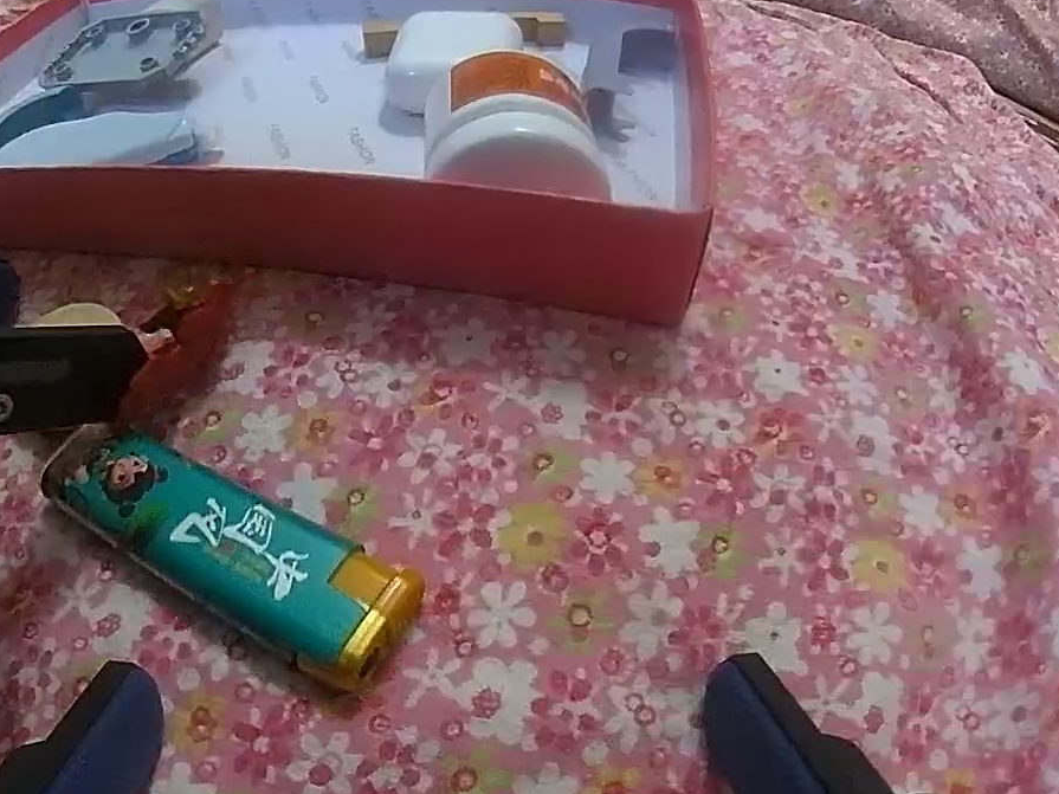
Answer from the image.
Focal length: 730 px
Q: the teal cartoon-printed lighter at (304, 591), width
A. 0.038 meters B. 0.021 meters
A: B. 0.021 meters
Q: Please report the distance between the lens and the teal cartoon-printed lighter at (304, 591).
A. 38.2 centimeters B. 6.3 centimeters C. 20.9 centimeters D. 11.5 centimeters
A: D. 11.5 centimeters
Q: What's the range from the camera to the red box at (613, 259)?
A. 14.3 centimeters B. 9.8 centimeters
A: A. 14.3 centimeters
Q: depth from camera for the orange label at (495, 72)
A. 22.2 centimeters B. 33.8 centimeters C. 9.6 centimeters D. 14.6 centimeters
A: D. 14.6 centimeters
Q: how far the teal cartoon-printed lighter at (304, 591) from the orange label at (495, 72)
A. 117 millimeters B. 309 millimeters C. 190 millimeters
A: A. 117 millimeters
